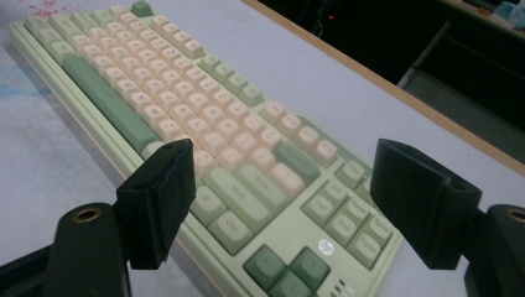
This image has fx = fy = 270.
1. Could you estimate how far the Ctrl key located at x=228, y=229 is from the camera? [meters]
about 0.156 m
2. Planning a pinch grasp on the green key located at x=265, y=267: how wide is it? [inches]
about 0.7 in
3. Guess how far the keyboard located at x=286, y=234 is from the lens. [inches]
about 6.7 in
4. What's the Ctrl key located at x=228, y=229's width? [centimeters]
about 2.1 cm
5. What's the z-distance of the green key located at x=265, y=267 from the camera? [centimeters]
about 14.7 cm
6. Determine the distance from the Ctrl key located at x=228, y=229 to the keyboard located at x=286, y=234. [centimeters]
about 3.9 cm
